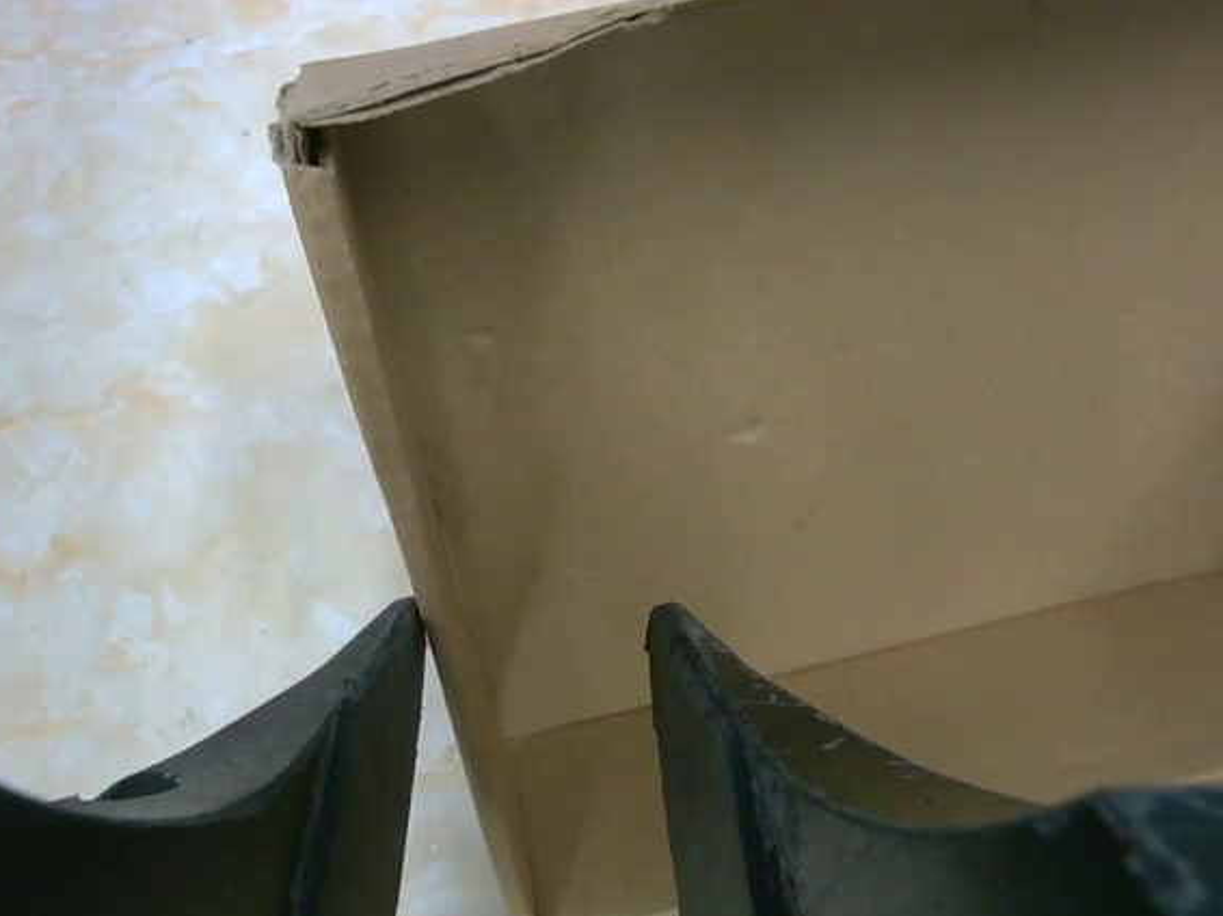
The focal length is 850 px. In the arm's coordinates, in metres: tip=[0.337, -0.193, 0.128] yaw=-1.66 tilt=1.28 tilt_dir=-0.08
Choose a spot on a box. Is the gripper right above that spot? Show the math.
Box: at (787, 316)
Going straight down, the gripper lands at: (555, 721)
Gap right in the picture ≈ 0.052 m
Gap up in the picture ≈ 0.073 m
Picture right, in the arm's axes = (cos(yaw), sin(yaw)) = (cos(-1.66), sin(-1.66)) = (-0.089, -0.996)
Picture up, in the arm's axes = (-sin(yaw), cos(yaw)) = (0.996, -0.089)
Move = gap right × picture right + gap up × picture up = 0.052 × (-0.089, -0.996) + 0.073 × (0.996, -0.089) = (0.068, -0.058) m
New position = tip + move = (0.337, -0.193) + (0.068, -0.058) = (0.405, -0.251) m
Distance to move = √(0.068² + (-0.058)²) = 0.089 m
Lined up (within 0.02 m)? 0.089 ≥ 0.02, so no
